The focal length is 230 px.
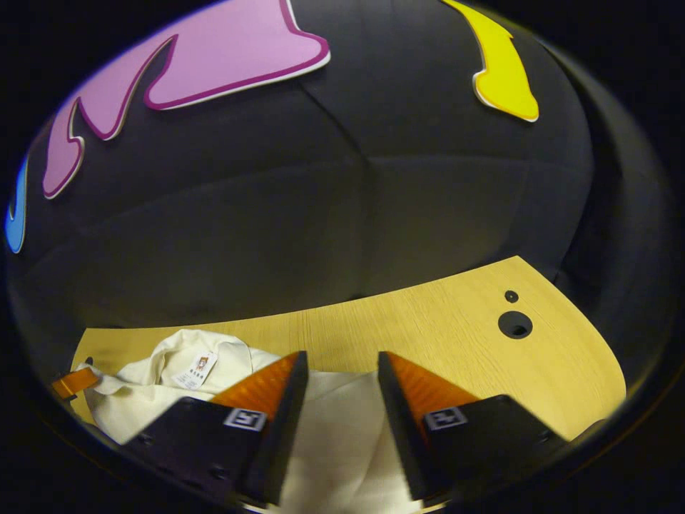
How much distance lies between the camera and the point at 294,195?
0.674 ft

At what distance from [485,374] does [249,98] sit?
383mm

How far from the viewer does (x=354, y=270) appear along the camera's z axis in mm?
293

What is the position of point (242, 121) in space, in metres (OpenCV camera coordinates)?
(-0.081, -0.127, 0.143)

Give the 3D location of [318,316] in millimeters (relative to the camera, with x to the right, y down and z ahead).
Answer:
(-34, 96, 315)

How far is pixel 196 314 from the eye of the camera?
0.951 ft

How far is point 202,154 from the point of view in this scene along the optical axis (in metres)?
0.152

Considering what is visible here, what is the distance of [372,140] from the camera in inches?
7.20

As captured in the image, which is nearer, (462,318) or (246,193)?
(246,193)

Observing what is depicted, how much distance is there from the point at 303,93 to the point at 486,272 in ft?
1.289

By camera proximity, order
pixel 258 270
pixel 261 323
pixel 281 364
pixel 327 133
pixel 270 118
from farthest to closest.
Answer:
pixel 261 323 → pixel 258 270 → pixel 327 133 → pixel 270 118 → pixel 281 364

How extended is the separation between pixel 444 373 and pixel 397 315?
115mm

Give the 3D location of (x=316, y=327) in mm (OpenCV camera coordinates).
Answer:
(-35, 109, 298)

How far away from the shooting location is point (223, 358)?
23.7 centimetres

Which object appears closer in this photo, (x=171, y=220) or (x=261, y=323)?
(x=171, y=220)

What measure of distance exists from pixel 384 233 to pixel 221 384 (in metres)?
0.289

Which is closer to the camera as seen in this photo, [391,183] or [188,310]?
[391,183]

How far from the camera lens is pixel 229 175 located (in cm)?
17.4

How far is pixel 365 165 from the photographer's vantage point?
0.200 m

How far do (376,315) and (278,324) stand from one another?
140mm

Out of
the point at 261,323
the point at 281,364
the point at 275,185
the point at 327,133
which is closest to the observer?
the point at 281,364

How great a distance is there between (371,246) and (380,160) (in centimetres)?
11.6

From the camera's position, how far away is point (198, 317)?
0.295 meters
